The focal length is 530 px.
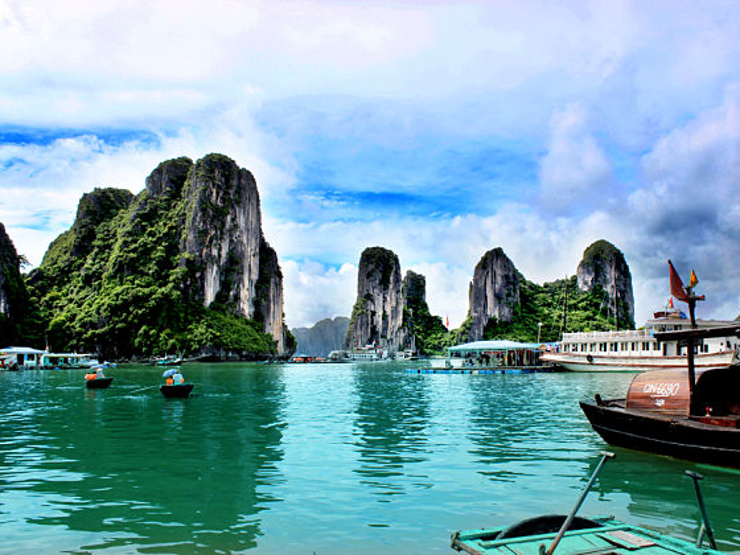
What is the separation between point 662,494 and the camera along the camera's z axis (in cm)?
1009

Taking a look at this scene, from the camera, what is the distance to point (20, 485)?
11290 millimetres

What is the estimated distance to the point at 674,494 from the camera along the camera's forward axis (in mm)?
10065

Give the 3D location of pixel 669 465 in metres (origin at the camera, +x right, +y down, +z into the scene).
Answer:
(7.05, 4.44, 12.22)

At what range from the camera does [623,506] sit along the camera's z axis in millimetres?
9375

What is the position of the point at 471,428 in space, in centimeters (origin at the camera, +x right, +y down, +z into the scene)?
(362, 543, 1881)

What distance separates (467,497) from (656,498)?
141 inches

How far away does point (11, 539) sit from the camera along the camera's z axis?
319 inches

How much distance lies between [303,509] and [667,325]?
52.6 metres

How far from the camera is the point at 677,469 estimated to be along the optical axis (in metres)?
11.9

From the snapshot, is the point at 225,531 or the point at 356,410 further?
the point at 356,410

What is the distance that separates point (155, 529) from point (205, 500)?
1.64m

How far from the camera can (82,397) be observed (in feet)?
108

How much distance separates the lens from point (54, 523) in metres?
8.79

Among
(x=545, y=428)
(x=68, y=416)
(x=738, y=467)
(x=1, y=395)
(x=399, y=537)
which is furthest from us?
(x=1, y=395)

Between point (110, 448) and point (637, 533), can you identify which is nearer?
point (637, 533)

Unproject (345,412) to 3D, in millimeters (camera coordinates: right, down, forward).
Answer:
(-1095, 6168, 24060)

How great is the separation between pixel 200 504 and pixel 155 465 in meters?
3.91

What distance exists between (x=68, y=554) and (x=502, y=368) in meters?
58.4

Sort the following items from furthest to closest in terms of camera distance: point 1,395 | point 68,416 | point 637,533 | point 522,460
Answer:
point 1,395 → point 68,416 → point 522,460 → point 637,533

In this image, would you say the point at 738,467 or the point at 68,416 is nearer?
the point at 738,467

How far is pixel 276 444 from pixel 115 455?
4.30m

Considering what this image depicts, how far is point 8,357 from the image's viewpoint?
251 ft
